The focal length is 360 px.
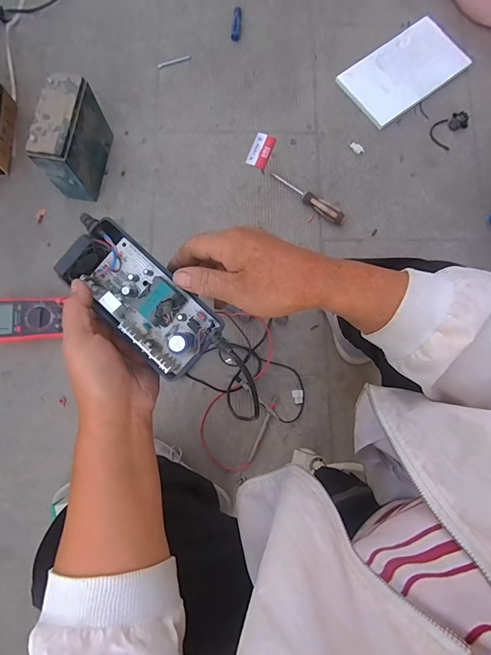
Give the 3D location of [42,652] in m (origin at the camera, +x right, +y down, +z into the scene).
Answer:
(-0.126, 0.201, 0.223)

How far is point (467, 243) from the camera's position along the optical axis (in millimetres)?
858

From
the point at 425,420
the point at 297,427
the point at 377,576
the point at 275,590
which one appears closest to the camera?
the point at 275,590

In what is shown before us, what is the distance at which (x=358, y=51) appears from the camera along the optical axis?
3.076 ft

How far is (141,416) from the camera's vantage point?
29.3cm

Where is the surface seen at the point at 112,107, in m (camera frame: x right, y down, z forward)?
(-0.332, -0.549, 0.901)

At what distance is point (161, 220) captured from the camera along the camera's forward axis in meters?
0.846

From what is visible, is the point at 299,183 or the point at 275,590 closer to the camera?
the point at 275,590

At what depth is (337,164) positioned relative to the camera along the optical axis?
2.891 ft

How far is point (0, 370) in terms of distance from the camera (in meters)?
0.798

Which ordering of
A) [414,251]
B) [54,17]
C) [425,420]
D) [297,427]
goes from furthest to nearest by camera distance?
[54,17]
[414,251]
[297,427]
[425,420]

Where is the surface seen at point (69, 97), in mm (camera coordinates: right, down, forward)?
(-344, -448, 703)

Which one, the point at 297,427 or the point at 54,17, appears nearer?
the point at 297,427

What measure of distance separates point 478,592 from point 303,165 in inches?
34.21

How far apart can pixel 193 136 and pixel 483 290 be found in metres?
0.821

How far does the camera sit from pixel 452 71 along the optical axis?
0.911 meters

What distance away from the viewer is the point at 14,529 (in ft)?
2.401

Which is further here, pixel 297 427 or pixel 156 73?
pixel 156 73

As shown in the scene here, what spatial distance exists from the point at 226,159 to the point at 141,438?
77.5cm

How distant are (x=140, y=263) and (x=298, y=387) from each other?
1.777 ft

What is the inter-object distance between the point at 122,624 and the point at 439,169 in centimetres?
104.9

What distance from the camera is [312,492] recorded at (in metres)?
0.303

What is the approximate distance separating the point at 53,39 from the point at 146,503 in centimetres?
118.6
